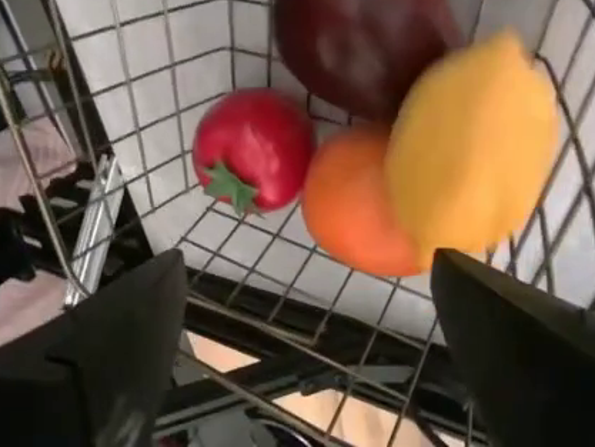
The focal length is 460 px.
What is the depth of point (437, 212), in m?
0.16
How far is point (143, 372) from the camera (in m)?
0.08
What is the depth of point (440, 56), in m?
0.17
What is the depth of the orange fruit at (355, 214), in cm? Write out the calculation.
Physical size: about 6.7 cm
Edge pixels: (336, 134), (370, 273)
Apparent size = sqrt((370 - 336)^2 + (273 - 134)^2) = 143 px
Depth = focal length * physical size / apparent size = 460 * 6.7 / 143 = 21.6 cm
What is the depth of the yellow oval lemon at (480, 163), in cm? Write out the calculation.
Physical size: about 6.1 cm
Edge pixels: (422, 76), (521, 224)
Apparent size = sqrt((521 - 422)^2 + (224 - 76)^2) = 178 px
Depth = focal length * physical size / apparent size = 460 * 6.1 / 178 = 15.8 cm
